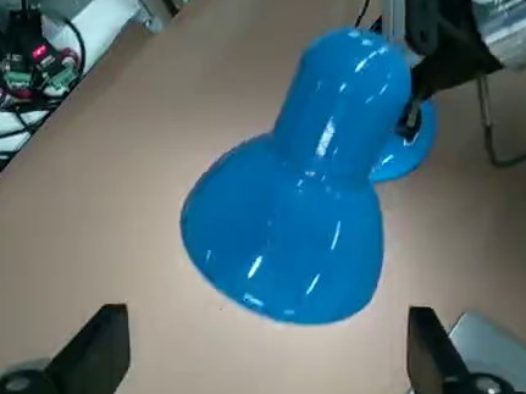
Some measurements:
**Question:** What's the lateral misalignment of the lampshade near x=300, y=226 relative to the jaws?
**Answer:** 9 millimeters right.

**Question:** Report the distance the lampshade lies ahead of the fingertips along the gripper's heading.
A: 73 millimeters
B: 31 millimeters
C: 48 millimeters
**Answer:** A: 73 millimeters

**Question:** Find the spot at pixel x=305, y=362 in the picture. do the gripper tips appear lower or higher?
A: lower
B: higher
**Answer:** B: higher

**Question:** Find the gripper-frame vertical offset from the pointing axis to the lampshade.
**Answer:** 9 millimeters up.

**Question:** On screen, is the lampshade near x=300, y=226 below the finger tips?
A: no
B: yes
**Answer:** A: no

